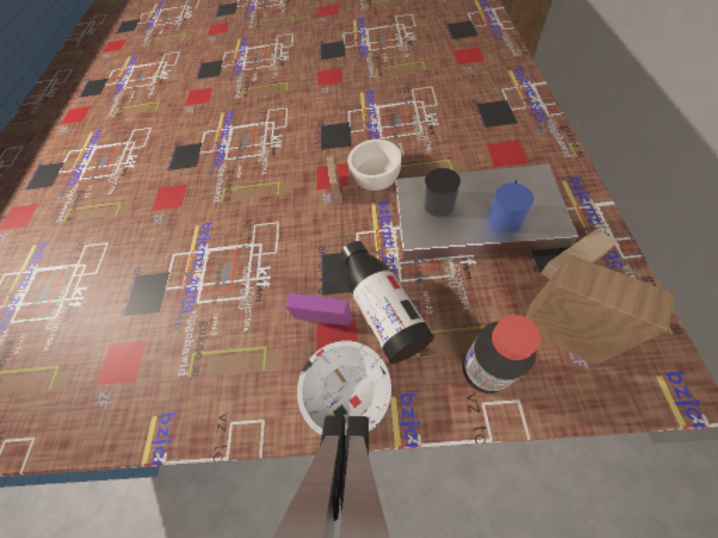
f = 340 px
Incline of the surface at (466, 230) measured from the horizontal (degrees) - 0 degrees
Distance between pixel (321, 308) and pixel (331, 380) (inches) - 3 inches
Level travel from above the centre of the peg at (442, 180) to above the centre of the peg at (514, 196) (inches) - 3 inches
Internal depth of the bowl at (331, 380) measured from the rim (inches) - 1 inch
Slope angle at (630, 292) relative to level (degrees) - 0 degrees
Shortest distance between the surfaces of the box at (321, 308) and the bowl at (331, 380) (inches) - 1 inch
